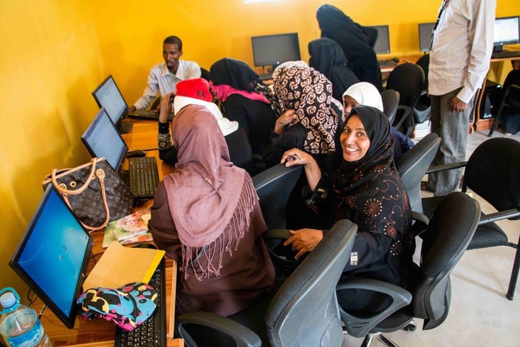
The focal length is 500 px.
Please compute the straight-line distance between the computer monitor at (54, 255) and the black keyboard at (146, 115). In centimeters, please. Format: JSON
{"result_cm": 171.2}
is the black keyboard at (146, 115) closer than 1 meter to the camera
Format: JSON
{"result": false}
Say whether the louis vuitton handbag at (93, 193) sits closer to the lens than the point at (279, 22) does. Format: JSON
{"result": true}
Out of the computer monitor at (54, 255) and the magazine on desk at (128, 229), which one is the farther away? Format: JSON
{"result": "magazine on desk"}
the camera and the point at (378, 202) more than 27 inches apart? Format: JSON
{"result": true}
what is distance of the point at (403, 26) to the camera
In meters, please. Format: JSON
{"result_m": 3.924}
